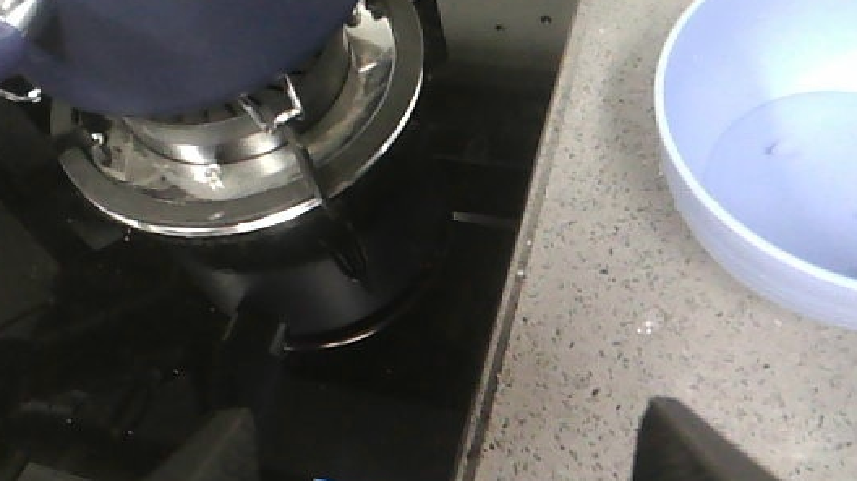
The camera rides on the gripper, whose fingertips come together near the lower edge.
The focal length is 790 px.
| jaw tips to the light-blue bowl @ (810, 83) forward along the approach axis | 23.0 centimeters. |
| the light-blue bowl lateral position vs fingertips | 15.0 centimeters right. |
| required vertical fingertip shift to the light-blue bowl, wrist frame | 1.8 centimeters up. |
